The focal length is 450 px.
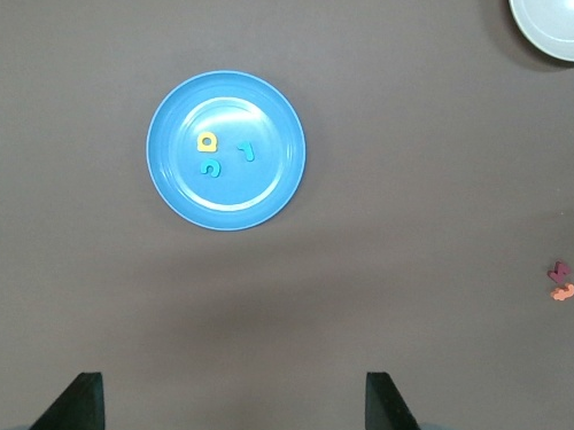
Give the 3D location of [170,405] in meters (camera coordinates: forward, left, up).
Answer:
(0.626, 0.167, -0.272)

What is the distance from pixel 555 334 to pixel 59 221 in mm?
707

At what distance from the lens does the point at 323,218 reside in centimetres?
59.7

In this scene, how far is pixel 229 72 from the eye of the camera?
0.533 m

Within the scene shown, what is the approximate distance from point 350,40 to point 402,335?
0.404 m

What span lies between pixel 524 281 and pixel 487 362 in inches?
5.06

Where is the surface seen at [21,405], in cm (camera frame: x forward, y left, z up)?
(60.8, 37.7, -27.1)

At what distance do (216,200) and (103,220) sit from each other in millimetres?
152

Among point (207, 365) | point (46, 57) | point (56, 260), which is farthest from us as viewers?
point (207, 365)

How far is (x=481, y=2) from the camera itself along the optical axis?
1.859 feet

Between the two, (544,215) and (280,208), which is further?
(544,215)

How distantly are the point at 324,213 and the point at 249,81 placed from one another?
0.195 metres

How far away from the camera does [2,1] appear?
520mm

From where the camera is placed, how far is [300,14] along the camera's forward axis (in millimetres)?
551

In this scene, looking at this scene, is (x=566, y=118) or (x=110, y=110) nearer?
(x=110, y=110)

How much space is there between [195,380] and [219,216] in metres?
0.241

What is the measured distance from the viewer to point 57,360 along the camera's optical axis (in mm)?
601

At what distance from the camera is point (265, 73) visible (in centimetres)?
56.0

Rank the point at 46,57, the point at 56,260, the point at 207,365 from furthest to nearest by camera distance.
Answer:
1. the point at 207,365
2. the point at 56,260
3. the point at 46,57

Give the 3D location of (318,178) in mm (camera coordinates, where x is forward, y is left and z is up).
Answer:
(588, -41, 48)

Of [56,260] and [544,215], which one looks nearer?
[56,260]

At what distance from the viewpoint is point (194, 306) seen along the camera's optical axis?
603mm

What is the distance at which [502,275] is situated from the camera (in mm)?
631
